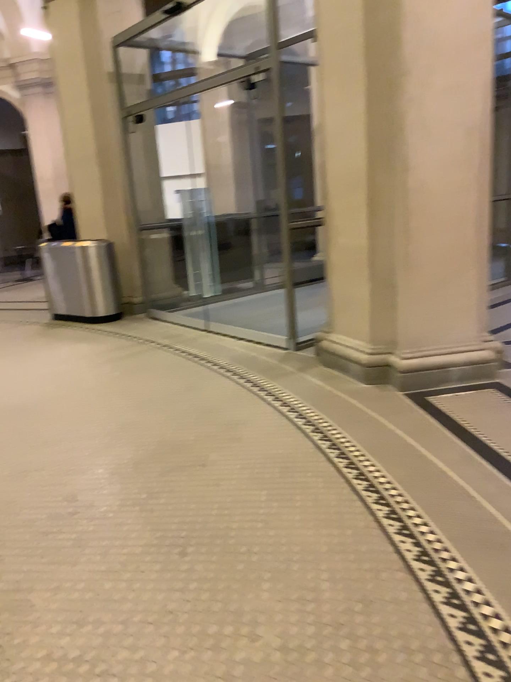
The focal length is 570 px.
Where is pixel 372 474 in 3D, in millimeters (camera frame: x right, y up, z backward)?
(598, -710, -2857)

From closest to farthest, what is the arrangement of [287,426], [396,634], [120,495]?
[396,634] < [120,495] < [287,426]

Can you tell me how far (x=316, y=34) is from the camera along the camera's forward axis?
4047 millimetres

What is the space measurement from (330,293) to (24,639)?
318 centimetres

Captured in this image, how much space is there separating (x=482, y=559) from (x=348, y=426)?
1366 mm

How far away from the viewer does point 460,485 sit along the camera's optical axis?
2.69m

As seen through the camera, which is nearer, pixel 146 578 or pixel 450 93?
pixel 146 578

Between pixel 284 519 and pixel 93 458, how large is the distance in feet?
4.29

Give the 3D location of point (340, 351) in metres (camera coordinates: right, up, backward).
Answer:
(0.67, -0.14, -4.41)

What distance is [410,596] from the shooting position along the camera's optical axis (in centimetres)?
198

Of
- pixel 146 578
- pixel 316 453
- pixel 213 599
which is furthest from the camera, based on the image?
pixel 316 453

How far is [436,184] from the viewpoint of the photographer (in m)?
3.78

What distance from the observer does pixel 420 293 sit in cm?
395

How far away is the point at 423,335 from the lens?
404cm

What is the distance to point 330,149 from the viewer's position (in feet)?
13.5

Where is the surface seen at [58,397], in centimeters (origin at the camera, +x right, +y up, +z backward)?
(-151, -49, -436)

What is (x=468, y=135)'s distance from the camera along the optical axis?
3.81 metres

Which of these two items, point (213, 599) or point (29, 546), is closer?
point (213, 599)

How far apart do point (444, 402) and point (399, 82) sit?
208cm

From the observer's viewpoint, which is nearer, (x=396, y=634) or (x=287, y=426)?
(x=396, y=634)

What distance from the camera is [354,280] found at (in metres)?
4.23

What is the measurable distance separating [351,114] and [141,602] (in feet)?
10.6

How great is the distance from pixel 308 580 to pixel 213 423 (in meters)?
1.65
